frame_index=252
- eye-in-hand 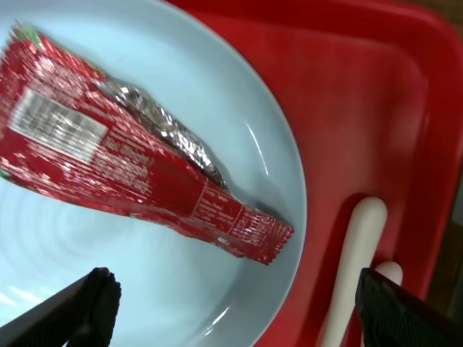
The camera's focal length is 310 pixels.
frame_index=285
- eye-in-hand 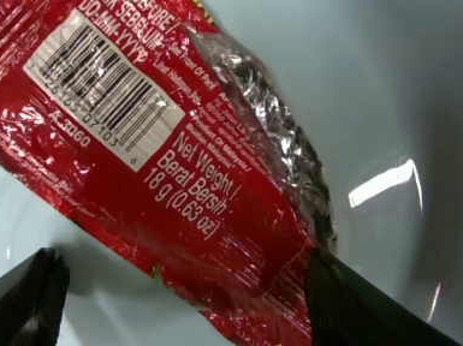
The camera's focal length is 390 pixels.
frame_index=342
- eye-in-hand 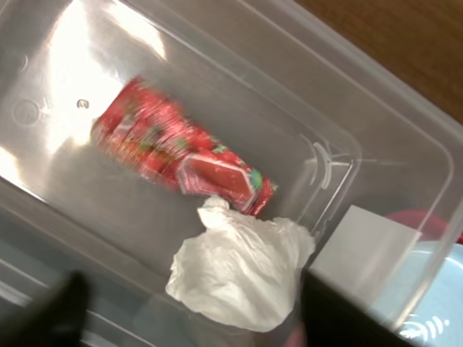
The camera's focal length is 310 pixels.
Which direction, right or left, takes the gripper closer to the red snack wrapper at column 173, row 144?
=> Left
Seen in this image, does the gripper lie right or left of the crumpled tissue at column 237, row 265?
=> Left
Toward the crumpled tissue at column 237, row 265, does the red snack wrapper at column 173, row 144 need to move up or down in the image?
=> Down
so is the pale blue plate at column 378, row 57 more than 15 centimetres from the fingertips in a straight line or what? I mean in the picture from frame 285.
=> No
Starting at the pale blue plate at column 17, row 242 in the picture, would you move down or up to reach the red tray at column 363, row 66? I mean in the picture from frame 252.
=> Up
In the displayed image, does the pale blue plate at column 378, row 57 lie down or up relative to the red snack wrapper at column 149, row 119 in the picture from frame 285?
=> Up
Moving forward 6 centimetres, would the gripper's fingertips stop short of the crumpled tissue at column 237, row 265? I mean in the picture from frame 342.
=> Yes
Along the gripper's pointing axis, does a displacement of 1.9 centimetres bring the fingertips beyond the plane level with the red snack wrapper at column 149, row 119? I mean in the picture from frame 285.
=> Yes
